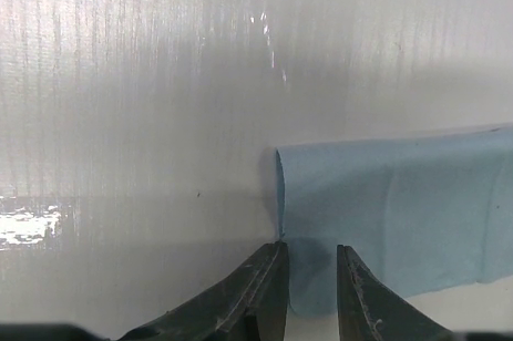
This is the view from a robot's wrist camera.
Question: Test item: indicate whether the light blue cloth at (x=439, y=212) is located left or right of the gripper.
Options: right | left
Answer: right

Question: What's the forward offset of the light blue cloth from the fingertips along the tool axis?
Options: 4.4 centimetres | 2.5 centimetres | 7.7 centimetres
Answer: 2.5 centimetres

